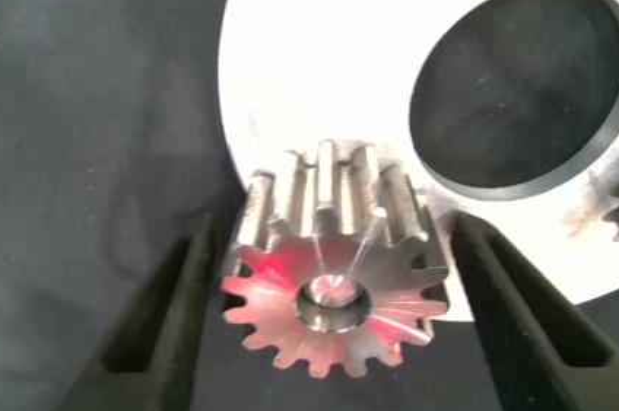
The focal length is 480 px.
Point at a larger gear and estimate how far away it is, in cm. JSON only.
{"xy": [343, 271], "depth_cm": 9.6}
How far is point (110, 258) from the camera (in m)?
0.15
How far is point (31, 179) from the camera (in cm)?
13.5
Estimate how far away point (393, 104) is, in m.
0.11
